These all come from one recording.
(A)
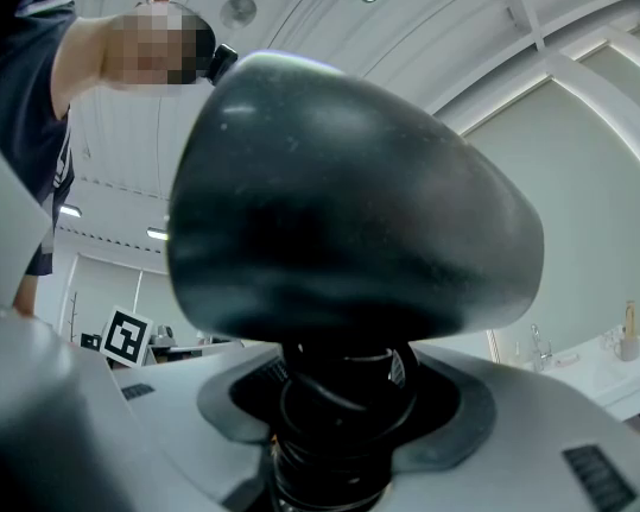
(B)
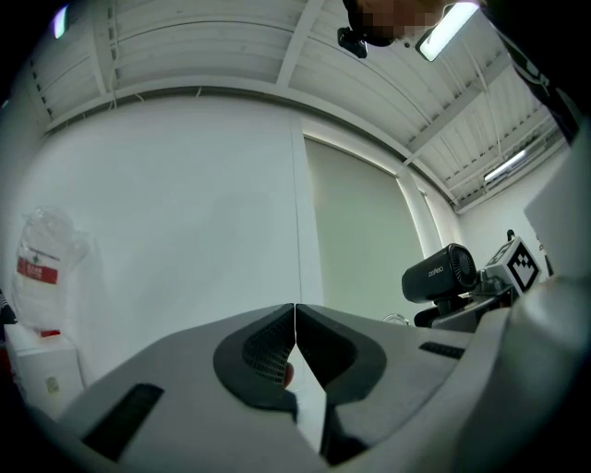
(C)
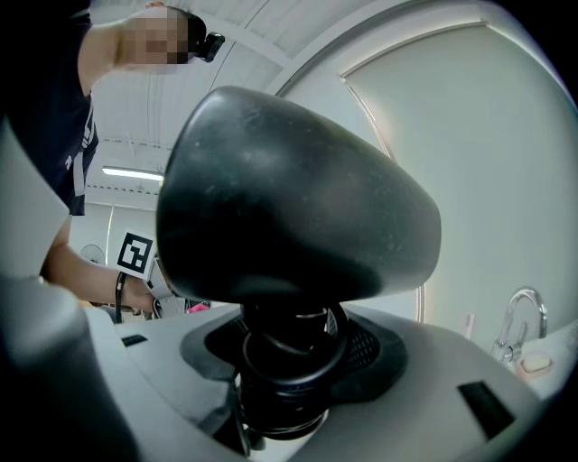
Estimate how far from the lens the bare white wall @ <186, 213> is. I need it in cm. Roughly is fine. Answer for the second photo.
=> Maybe 48 cm.
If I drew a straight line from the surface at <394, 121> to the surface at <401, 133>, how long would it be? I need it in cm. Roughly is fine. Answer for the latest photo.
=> The distance is about 10 cm.
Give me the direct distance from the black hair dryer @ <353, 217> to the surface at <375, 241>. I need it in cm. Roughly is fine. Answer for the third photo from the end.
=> ~1 cm
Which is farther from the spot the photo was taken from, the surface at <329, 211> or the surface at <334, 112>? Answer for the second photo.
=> The surface at <334, 112>, by depth.
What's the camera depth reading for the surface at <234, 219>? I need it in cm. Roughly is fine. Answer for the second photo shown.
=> Its depth is about 54 cm.
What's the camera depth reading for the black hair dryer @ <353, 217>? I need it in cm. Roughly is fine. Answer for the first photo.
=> Approximately 5 cm.
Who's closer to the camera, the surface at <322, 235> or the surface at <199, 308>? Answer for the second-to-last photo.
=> The surface at <199, 308> is the nearer one.
